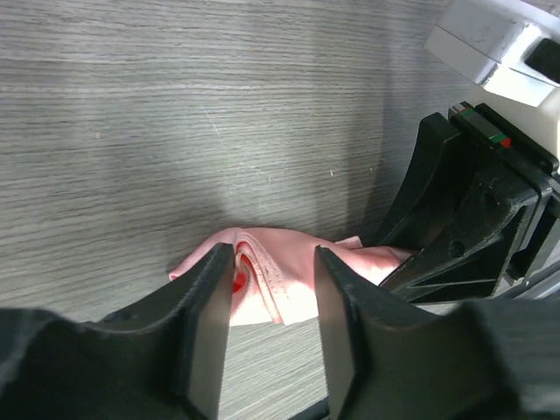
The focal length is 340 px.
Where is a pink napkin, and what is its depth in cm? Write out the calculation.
Pixel: (273, 286)
Edges: (289, 230), (289, 323)
Size in pixels = 323 - 230 = 93 px
True size ≈ 5.0 cm
Distance = focal length · true size / size in pixels = 340 · 5.0 / 93 = 18.3 cm
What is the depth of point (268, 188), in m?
0.189
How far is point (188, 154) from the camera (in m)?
0.161
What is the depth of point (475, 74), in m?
0.120
